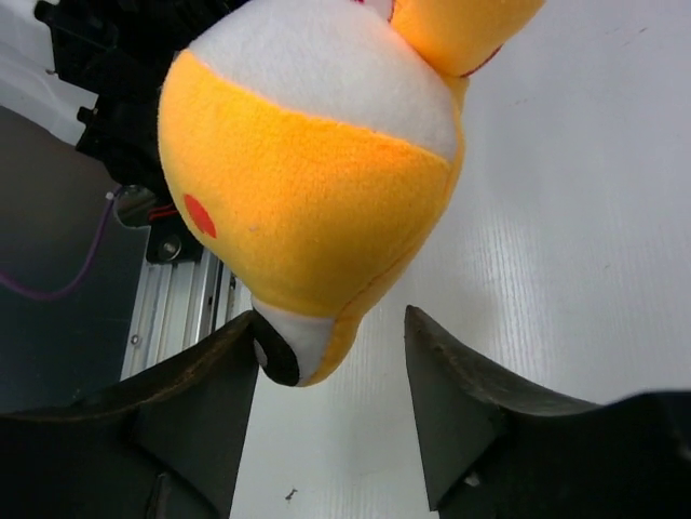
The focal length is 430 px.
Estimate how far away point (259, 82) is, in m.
0.093
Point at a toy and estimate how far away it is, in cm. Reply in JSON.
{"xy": [310, 134], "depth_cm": 9.0}
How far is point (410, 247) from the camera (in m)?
0.103
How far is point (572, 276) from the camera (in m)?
0.352
